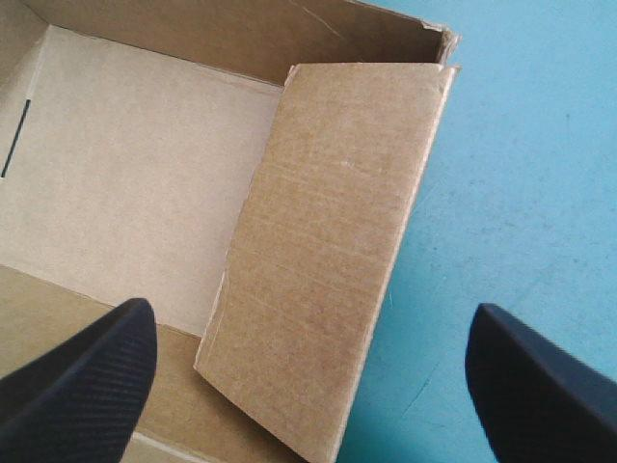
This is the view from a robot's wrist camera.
[INFO] depth of the floor at (521,193): 29.5 centimetres
[INFO] z offset the spot at (459,304) from the spot at (75,416): 21.0 centimetres
[INFO] the spot at (580,285) observed depth: 28.6 centimetres
[INFO] Euclidean the spot at (459,304)–the floor at (521,193): 7.8 centimetres
[INFO] the spot at (443,268) depth value: 29.7 centimetres
[INFO] the spot at (170,164) z distance from camera: 32.6 centimetres
